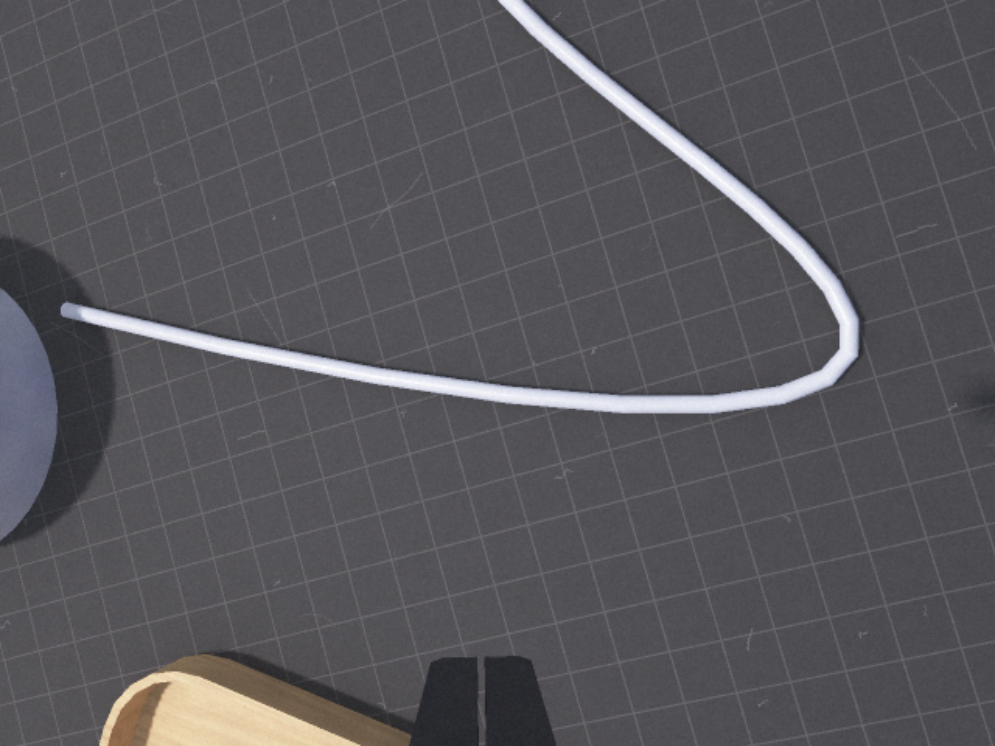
* **hand-frame displacement to point x=366, y=249 (cm):** 3.1 left, 2.3 up, 17.5 forward
* **point x=521, y=501 camera range (cm):** 23.6
* **measured fingertip distance to point x=400, y=187 (cm):** 18.2
